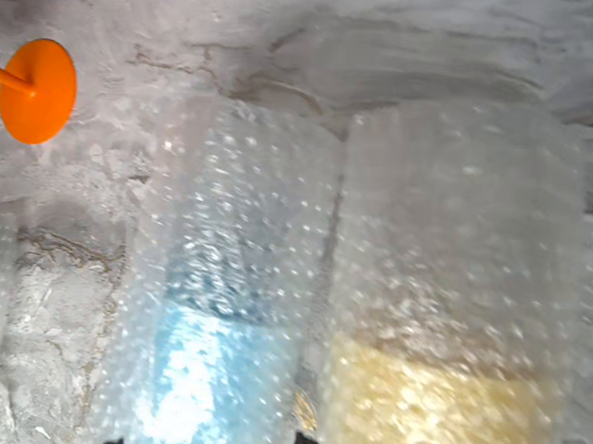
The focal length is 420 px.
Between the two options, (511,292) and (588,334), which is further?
(588,334)

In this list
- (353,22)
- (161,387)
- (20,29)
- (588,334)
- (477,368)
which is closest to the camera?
(477,368)

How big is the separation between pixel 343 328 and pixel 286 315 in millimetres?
26

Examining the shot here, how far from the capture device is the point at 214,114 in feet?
0.590

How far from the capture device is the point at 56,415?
27.2 cm

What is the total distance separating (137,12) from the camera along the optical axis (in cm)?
28.3

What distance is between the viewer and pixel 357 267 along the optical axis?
0.181 m

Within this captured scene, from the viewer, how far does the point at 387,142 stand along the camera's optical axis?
7.11 inches

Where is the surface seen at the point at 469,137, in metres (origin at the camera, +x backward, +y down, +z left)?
(-0.167, -0.028, -0.060)

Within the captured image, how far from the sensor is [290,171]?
0.602ft

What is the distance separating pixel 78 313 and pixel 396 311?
222mm

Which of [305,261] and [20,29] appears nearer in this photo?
[305,261]

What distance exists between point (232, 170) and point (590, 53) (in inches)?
7.50

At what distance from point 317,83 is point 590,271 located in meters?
0.166

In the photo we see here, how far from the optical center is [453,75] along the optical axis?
0.251 meters

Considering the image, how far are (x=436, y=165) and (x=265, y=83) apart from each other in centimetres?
13.5

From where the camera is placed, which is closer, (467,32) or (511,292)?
(511,292)

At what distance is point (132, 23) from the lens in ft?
0.928

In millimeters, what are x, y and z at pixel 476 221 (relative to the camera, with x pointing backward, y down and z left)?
(-164, 0, -61)

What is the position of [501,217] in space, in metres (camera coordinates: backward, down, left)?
(-0.163, -0.001, -0.069)

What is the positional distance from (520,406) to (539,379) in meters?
0.011

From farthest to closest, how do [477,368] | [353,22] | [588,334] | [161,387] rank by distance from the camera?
[353,22]
[588,334]
[161,387]
[477,368]

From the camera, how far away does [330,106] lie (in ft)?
0.853
